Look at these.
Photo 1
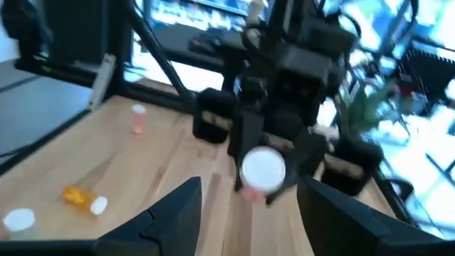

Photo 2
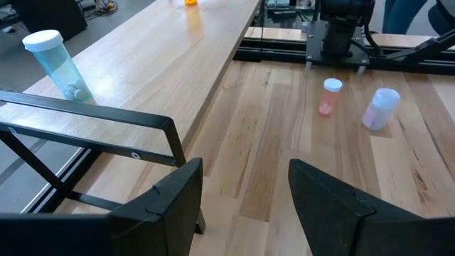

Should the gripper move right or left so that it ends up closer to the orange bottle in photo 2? Right
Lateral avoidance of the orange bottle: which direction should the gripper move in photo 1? Right
